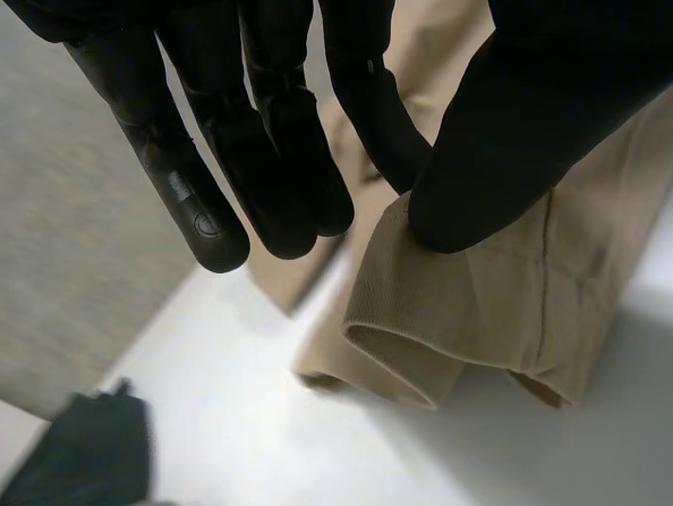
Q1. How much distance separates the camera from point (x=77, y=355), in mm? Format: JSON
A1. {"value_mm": 660}

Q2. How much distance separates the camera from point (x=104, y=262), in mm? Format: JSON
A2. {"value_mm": 648}

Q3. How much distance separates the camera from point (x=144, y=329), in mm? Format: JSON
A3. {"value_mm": 682}

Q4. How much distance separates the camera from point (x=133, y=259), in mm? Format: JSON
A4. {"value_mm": 661}

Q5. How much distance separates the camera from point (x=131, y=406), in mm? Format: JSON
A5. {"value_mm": 415}

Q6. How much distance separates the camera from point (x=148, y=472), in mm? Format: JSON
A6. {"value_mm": 320}

